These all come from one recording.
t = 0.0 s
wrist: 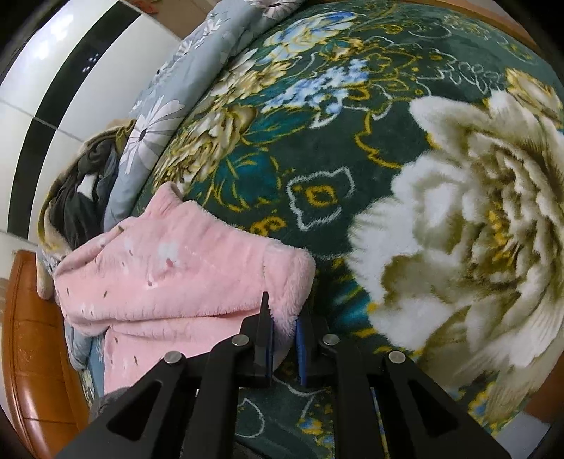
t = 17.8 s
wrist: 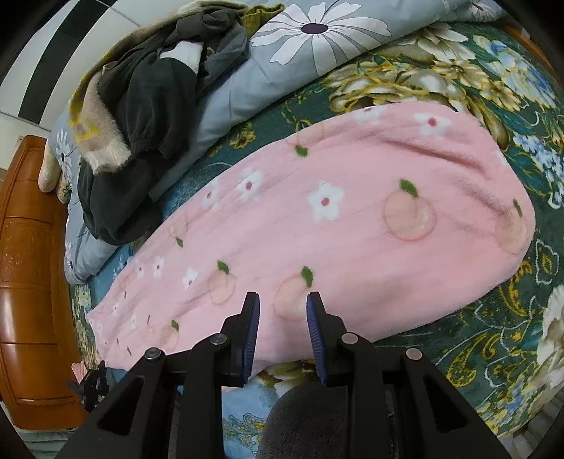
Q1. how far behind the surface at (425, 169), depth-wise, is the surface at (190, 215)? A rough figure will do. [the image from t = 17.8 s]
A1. 13 centimeters.

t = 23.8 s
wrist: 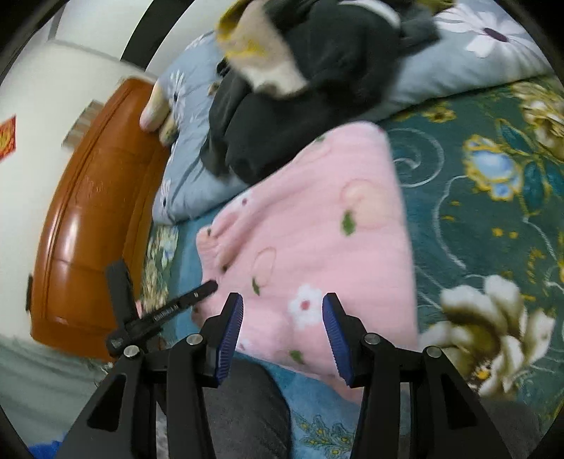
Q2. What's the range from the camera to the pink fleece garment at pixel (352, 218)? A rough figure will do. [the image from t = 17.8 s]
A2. 16 centimeters.

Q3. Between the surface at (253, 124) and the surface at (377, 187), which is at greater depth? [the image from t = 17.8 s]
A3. The surface at (253, 124).

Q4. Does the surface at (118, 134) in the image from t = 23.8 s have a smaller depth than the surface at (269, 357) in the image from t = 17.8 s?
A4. No.

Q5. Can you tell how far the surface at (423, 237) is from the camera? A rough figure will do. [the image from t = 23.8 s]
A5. 17 centimeters.

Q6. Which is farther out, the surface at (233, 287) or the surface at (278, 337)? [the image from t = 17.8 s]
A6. The surface at (233, 287).

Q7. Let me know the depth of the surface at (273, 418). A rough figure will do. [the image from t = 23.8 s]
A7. 20 centimeters.

